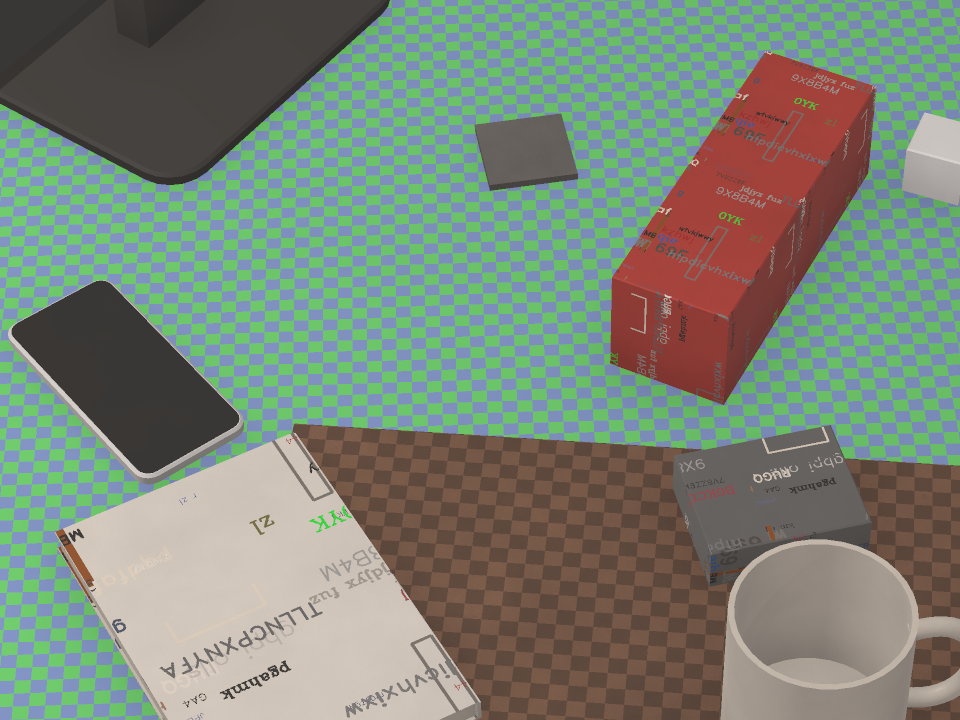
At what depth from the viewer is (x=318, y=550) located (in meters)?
1.673

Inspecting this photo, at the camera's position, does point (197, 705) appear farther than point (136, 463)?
No

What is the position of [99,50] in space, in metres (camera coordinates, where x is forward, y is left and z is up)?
(1.946, 0.229, 0.186)

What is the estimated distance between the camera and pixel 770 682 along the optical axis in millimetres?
1519

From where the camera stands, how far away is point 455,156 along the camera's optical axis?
1893 millimetres

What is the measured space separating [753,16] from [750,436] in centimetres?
34.1

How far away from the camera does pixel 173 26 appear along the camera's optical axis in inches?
77.09

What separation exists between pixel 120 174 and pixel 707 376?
380 millimetres

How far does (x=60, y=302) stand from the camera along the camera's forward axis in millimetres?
1807

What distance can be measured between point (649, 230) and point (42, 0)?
368 millimetres

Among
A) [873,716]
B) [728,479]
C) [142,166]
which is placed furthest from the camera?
[142,166]

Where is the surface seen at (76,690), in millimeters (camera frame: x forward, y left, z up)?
(1634, 204, -167)

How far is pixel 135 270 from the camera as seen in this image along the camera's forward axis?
6.018ft

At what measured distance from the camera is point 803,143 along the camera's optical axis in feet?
5.889

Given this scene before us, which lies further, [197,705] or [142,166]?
[142,166]

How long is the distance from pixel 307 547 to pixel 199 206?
10.94 inches

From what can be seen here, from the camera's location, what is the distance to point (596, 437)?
1743 millimetres
